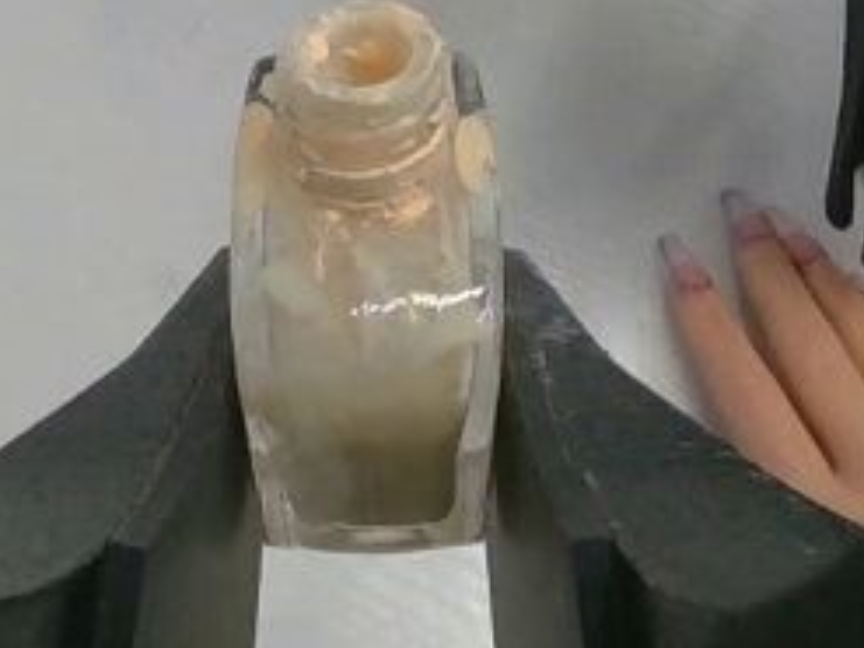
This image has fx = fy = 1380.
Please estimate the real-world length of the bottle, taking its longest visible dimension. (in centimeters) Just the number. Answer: 4.9
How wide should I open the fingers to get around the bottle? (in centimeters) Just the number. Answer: 2.3
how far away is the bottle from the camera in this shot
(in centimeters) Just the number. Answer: 11.3
